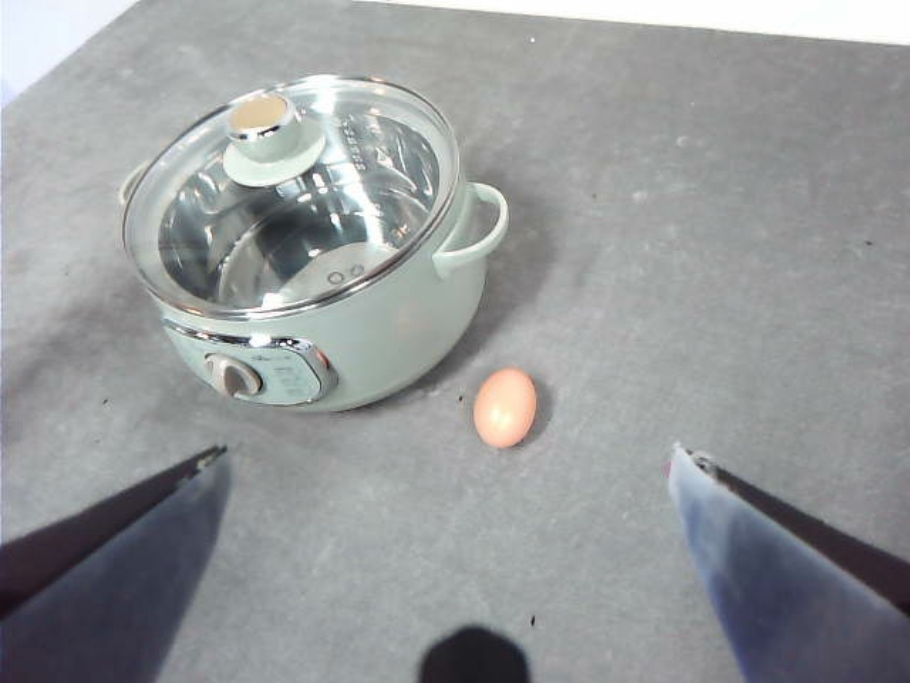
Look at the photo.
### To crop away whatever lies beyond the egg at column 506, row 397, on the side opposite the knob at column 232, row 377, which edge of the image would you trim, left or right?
right

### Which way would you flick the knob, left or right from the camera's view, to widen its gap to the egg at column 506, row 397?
left

